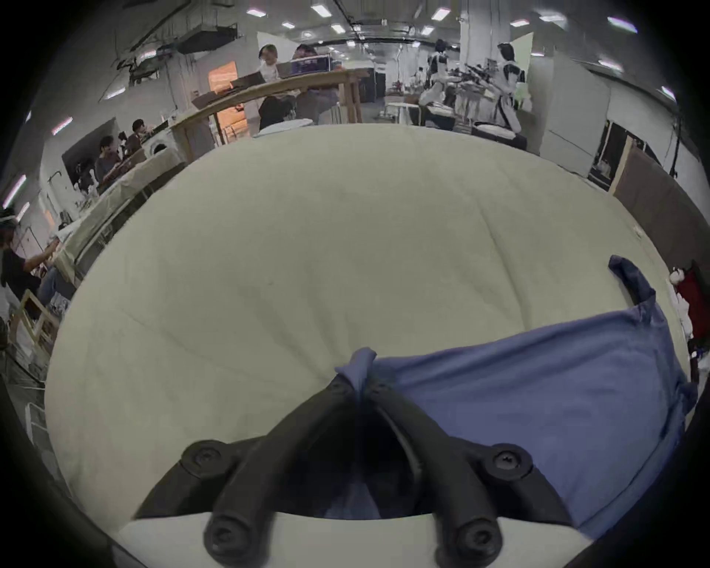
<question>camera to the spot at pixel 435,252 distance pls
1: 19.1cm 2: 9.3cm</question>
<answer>1</answer>
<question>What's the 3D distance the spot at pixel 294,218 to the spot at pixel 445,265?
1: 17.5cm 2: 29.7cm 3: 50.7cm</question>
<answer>1</answer>
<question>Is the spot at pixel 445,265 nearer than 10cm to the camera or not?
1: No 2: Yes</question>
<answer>1</answer>
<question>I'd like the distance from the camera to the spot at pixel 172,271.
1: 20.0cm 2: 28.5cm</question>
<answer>1</answer>
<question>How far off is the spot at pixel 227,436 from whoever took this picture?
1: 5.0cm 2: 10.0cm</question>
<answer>2</answer>
